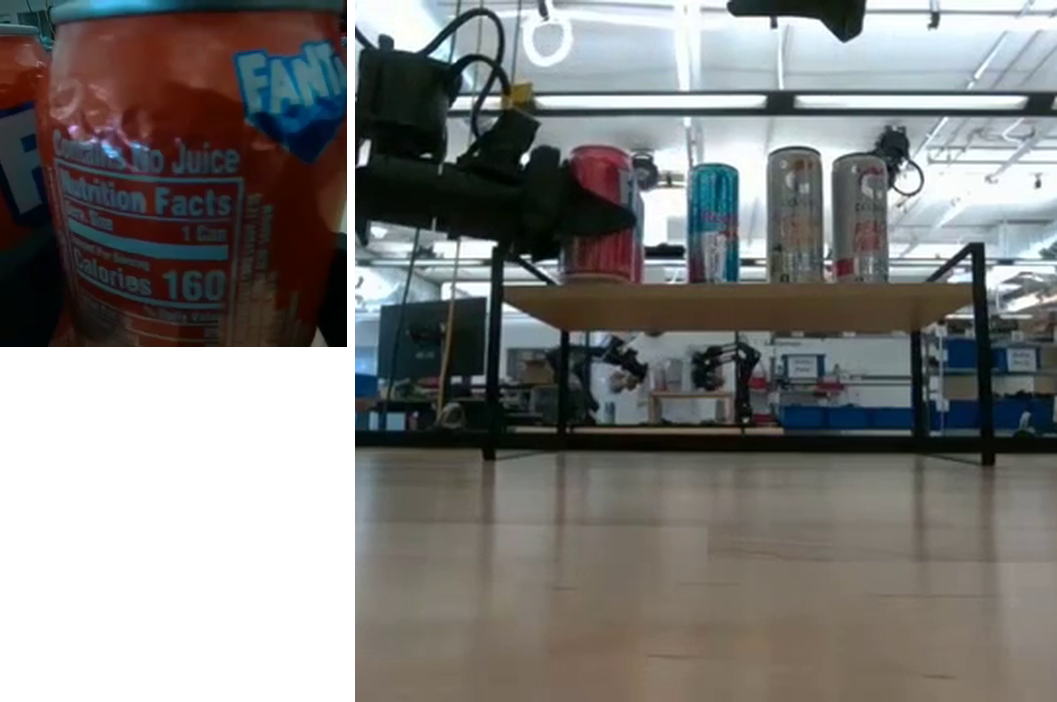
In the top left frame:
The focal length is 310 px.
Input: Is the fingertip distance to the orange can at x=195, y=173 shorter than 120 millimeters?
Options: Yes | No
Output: Yes
